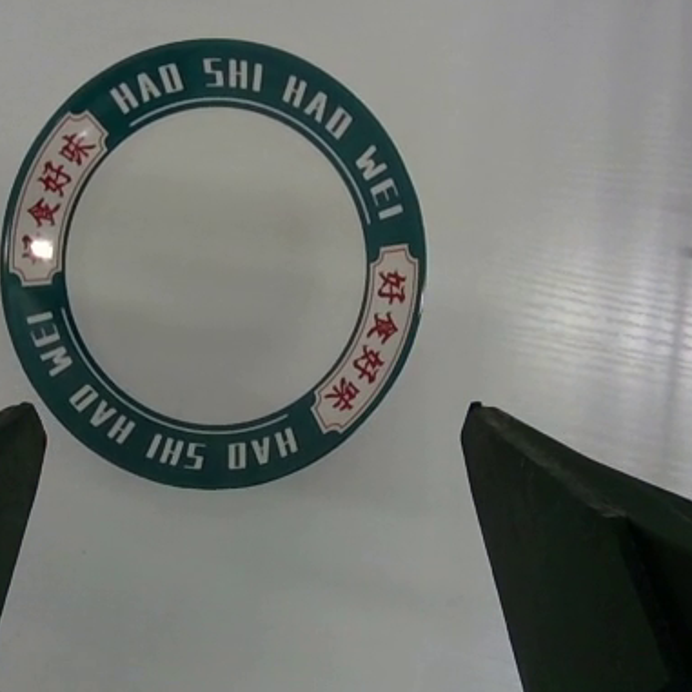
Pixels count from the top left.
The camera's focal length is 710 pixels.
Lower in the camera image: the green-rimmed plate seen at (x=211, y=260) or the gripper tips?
the gripper tips
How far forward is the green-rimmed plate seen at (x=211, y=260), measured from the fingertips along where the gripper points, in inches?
5.3in
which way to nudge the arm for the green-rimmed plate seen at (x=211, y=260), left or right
left
